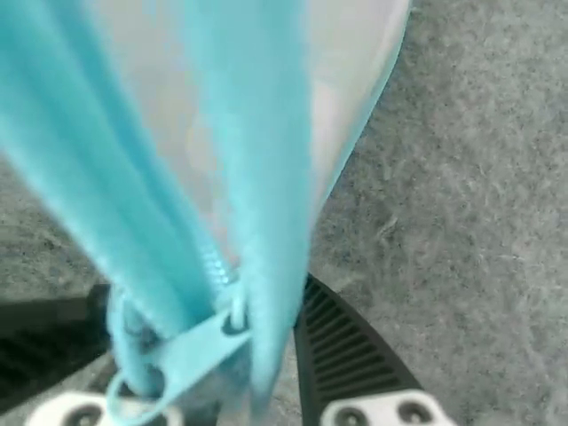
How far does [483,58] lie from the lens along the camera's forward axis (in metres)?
0.233

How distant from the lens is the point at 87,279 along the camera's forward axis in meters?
0.201

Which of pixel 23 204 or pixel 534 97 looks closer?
pixel 23 204

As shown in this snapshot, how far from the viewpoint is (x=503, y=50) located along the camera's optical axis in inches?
9.24

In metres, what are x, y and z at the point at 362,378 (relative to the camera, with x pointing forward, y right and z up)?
(0.087, 0.015, -0.036)

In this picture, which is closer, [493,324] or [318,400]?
[318,400]

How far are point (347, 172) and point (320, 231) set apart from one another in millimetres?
35

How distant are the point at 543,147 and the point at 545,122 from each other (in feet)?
0.051

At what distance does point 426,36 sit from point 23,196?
0.755 ft

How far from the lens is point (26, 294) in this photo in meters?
0.198

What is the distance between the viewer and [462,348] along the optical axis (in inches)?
8.98

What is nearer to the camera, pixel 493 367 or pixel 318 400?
pixel 318 400

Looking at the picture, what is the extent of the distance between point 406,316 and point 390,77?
133 mm

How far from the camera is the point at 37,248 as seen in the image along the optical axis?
199 mm

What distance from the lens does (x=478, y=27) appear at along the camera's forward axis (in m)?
0.233

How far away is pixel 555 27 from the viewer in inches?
9.45

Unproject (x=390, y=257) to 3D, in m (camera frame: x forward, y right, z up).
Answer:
(0.223, 0.055, -0.025)

